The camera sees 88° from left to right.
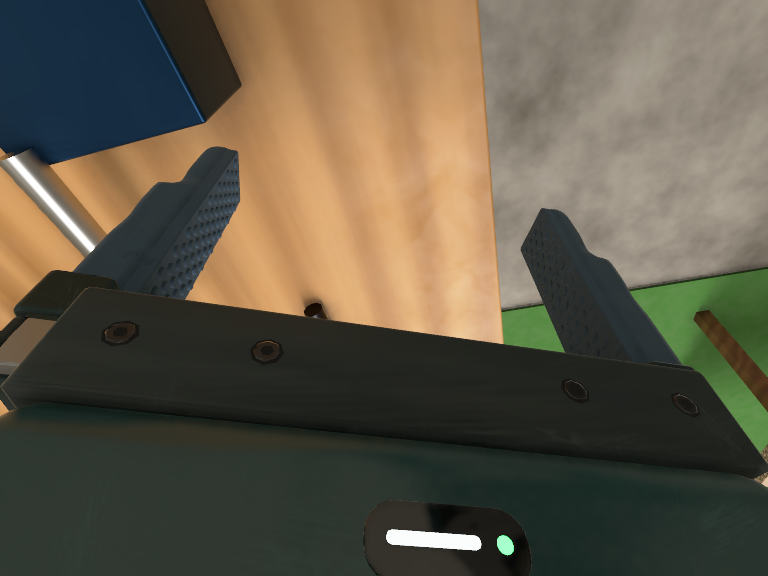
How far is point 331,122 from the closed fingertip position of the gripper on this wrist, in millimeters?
112

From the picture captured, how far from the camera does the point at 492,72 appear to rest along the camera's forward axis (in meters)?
0.882

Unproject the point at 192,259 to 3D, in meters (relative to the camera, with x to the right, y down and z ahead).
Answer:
(-0.051, -0.008, 0.107)

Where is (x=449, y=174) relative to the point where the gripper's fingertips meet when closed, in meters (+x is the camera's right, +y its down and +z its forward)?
(0.039, -0.041, 0.105)

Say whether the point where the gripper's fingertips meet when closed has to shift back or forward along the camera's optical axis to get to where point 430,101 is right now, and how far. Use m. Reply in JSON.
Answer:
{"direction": "forward", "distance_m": 0.077}

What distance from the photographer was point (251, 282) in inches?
12.43

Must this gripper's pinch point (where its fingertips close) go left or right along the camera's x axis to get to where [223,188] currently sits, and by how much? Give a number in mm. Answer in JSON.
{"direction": "left", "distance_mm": 53}

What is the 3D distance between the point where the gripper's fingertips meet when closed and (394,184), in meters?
0.116

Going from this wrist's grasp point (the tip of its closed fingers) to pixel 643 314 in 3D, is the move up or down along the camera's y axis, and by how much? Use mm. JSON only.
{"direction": "down", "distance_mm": 39}

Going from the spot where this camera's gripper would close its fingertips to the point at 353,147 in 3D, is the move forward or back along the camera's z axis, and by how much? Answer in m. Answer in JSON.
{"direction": "forward", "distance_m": 0.094}

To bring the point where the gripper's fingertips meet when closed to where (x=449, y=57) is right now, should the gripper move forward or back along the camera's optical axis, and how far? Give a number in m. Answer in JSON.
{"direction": "forward", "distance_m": 0.062}

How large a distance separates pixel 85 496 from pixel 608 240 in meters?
1.336

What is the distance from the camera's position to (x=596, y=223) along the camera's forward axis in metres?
1.135

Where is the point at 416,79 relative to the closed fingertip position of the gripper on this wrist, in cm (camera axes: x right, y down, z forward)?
(1.5, -8.3, 6.9)

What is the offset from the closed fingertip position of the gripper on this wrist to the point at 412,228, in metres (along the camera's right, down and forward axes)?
(0.017, -0.011, 0.132)

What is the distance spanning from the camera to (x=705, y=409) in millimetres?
69

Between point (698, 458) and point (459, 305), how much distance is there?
0.270m

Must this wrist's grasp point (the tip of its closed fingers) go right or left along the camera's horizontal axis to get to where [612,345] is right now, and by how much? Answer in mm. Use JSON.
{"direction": "right", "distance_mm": 55}

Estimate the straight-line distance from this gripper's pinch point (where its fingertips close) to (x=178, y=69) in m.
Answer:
0.105

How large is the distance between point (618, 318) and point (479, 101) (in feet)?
0.543
